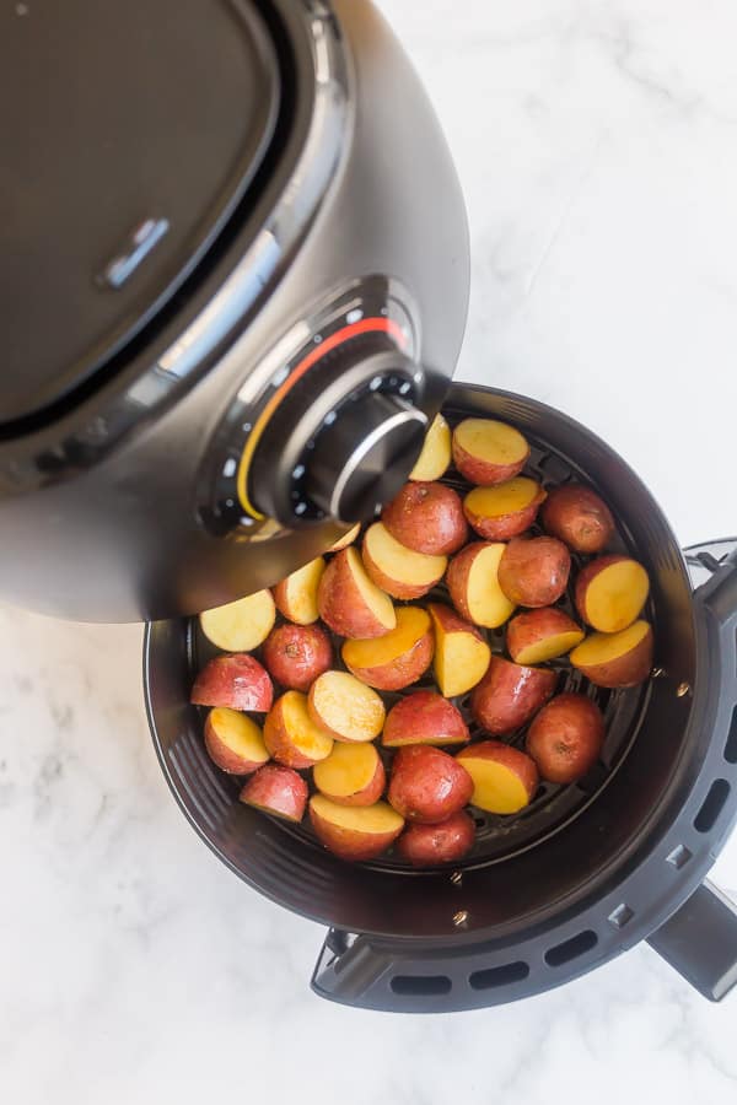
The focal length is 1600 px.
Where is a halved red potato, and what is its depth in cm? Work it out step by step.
Pixel: (354, 828)
Opposite edges: (310, 819), (398, 835)
Apparent size = √((398 - 310)² + (835 - 819)²) = 89 px
Real size ≈ 4.2 cm
Depth = focal length · real size / apparent size = 1600 · 4.2 / 89 = 75.5 cm
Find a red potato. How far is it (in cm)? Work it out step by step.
Pixel: (457, 652)
Opposite edges: (447, 607), (464, 693)
Apparent size = √((464 - 447)² + (693 - 607)²) = 88 px
Real size ≈ 4.1 cm
Depth = focal length · real size / apparent size = 1600 · 4.1 / 88 = 74.5 cm
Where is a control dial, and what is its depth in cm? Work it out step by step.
Pixel: (340, 436)
Opposite edges: (276, 519), (404, 355)
Apparent size = √((404 - 276)² + (519 - 355)²) = 208 px
Real size ≈ 6.9 cm
Depth = focal length · real size / apparent size = 1600 · 6.9 / 208 = 53.1 cm
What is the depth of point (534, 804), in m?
0.759
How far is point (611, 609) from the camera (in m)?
0.738
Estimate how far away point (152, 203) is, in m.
0.495
